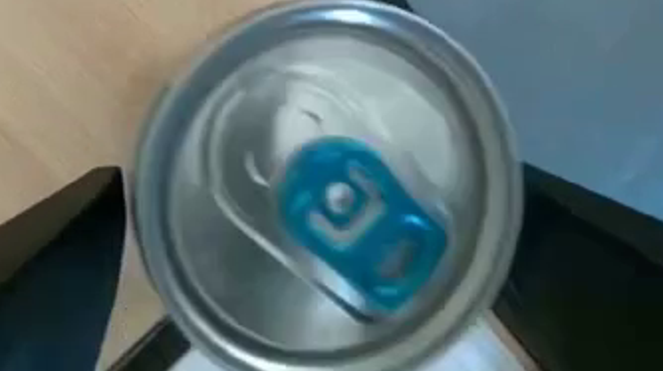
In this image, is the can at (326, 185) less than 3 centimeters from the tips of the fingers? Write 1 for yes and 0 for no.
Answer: 1
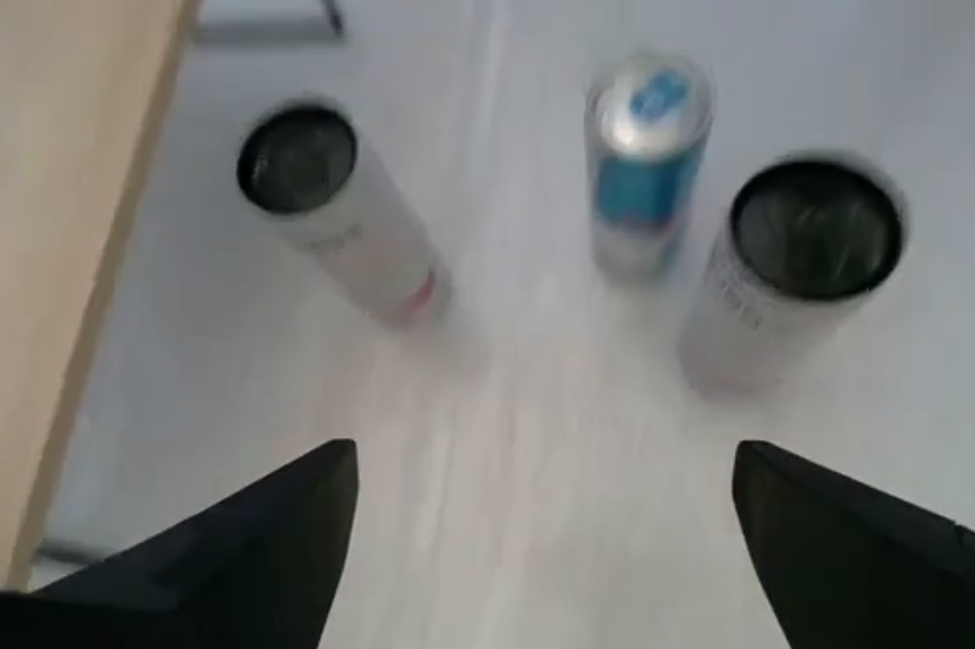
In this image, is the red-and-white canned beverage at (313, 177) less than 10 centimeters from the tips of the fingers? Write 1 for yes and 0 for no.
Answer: 0
